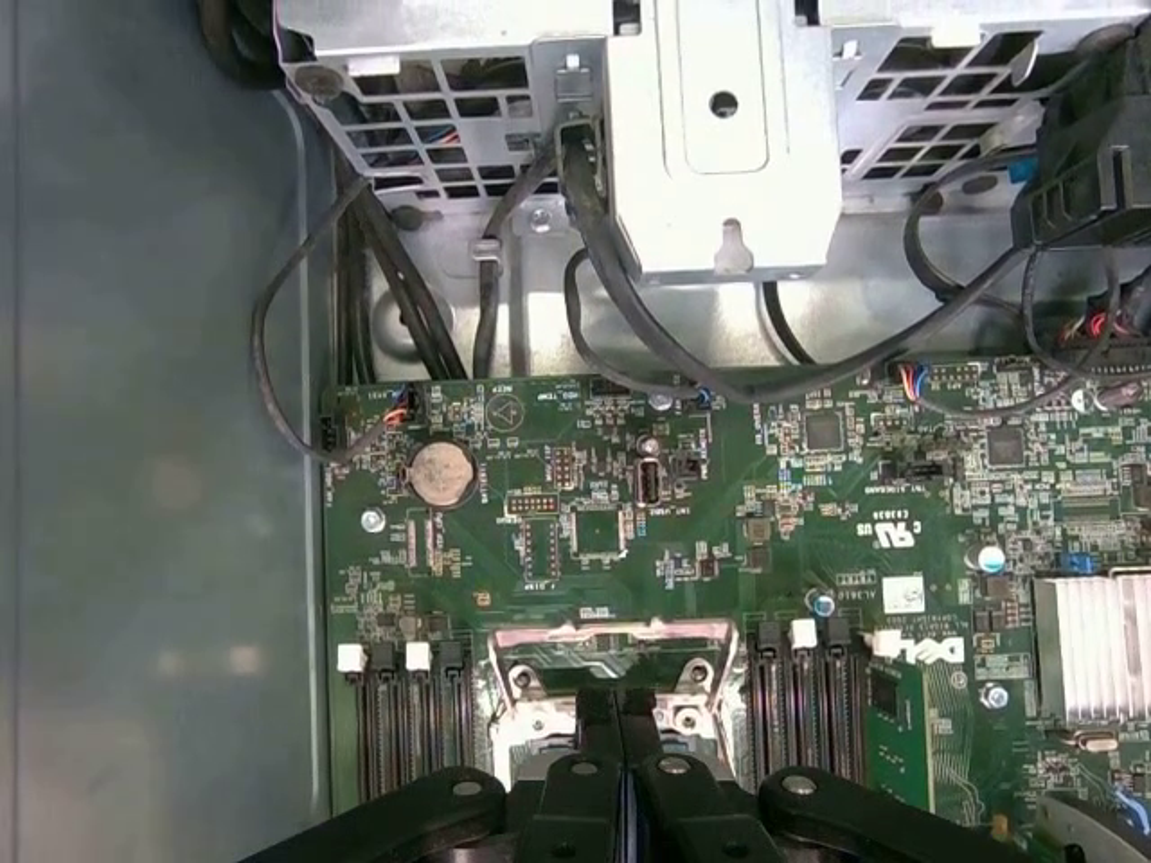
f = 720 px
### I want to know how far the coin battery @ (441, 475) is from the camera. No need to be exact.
0.22 m.

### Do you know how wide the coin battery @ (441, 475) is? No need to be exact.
0.02 m.

